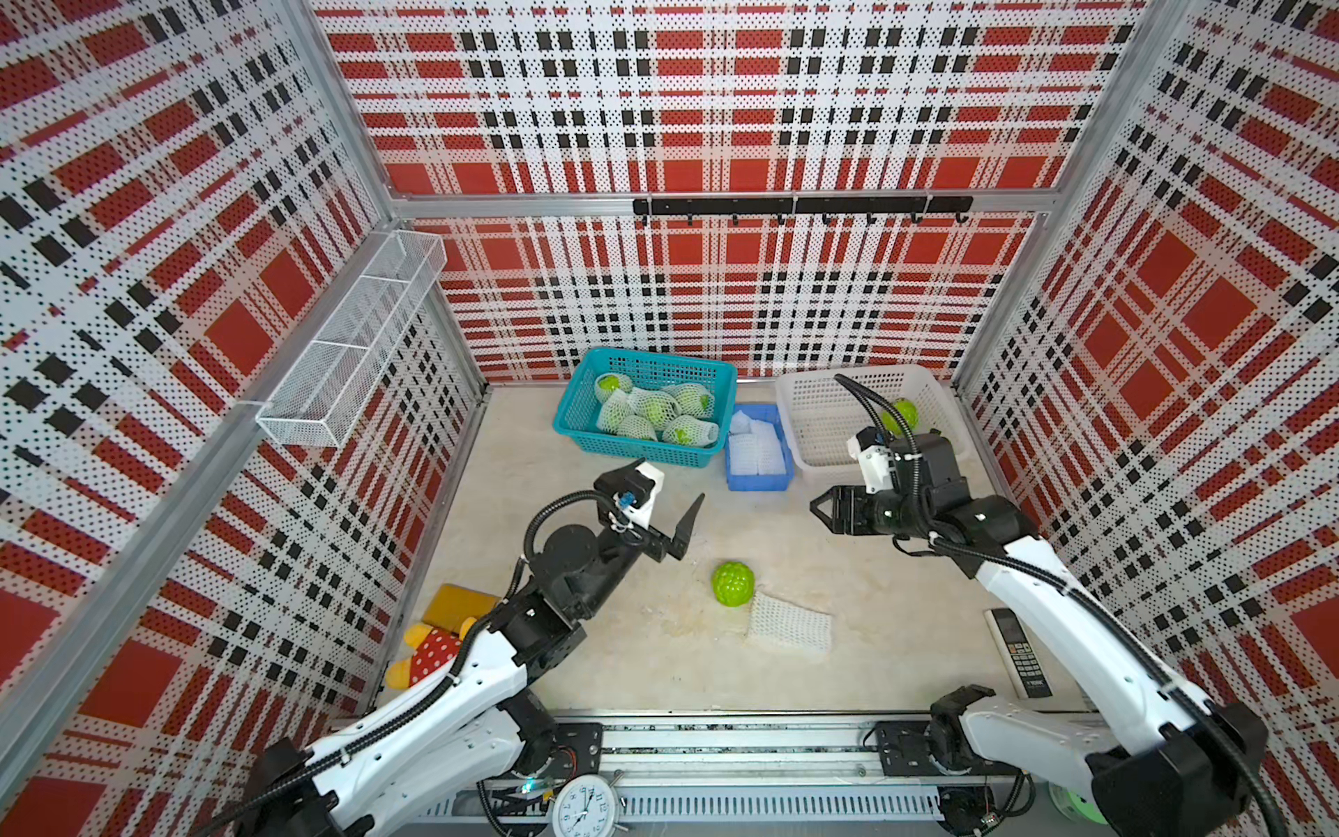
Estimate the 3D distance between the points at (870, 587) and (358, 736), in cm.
76.1
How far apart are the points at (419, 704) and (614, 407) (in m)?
0.692
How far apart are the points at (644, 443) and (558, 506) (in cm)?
54.8
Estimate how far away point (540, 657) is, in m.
0.535
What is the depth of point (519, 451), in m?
1.112
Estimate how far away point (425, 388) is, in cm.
105.6
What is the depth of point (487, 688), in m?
0.495
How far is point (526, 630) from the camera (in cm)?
54.5
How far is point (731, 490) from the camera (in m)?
1.039
